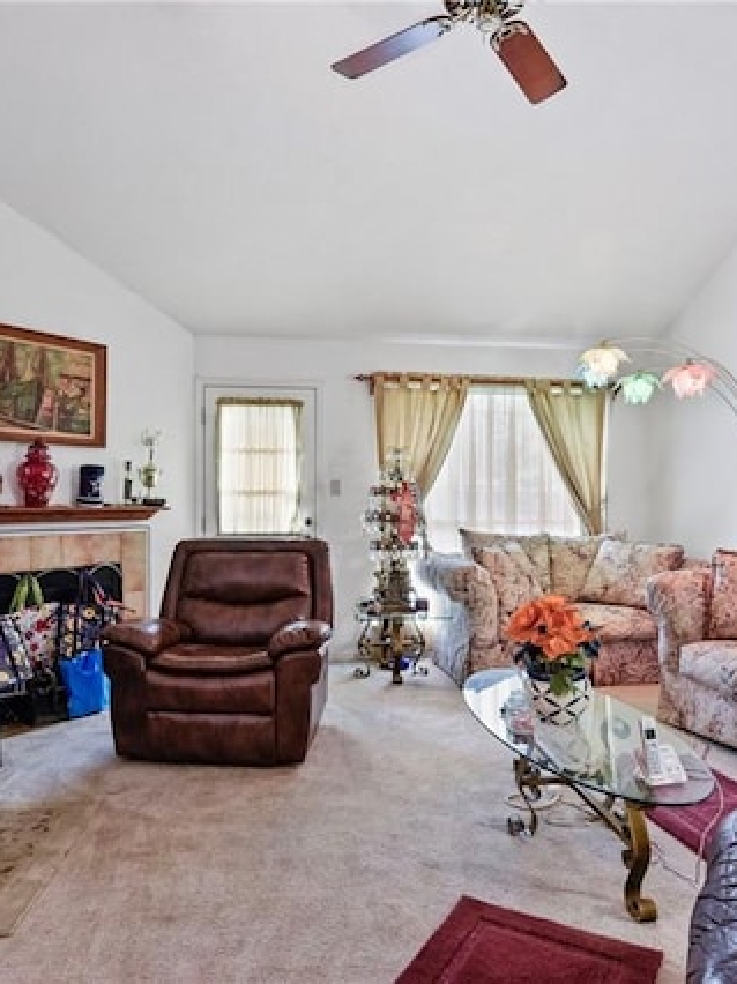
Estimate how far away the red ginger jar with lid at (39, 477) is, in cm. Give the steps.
Edge pixels: (36, 438), (36, 508)
Real size ≈ 38.3 cm
Apparent size = 508 − 438 = 70 px
Focal length ≈ 720 px
Distance = focal length × real size ÷ apparent size = 720 × 38.3 ÷ 70 = 393.9 cm
